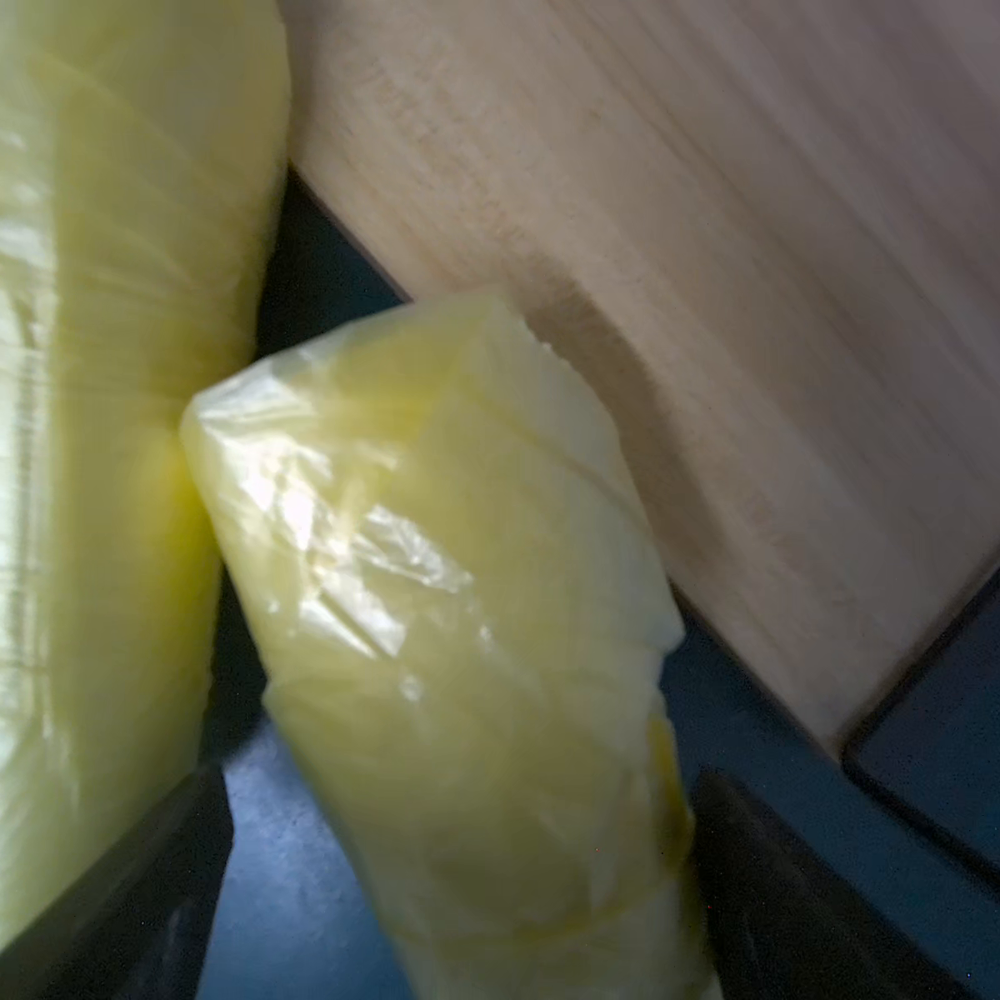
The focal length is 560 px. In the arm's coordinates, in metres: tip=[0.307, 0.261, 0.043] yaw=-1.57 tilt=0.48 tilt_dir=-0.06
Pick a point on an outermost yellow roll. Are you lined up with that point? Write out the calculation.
Outermost yellow roll: at (78, 130)
Spot straight below the gripper: (460, 746)
Error right in the image ≈ -0.054 m
Error up in the image ≈ 0.093 m
Image right, in the arm's axes = (cos(yaw), sin(yaw)) = (cos(-1.57), sin(-1.57)) = (0.001, -1.000)
Image up, in the arm's axes = (-sin(yaw), cos(yaw)) = (1.000, 0.001)
Move = error right × image right + error up × image up = -0.054 × (0.001, -1.000) + 0.093 × (1.000, 0.001) = (0.093, 0.054) m
Target = tip + move = (0.307, 0.261) + (0.093, 0.054) = (0.400, 0.315) m
Distance to move = √(0.093² + 0.054²) = 0.108 m
Lined up (within 0.02 m)? 0.108 ≥ 0.02, so no
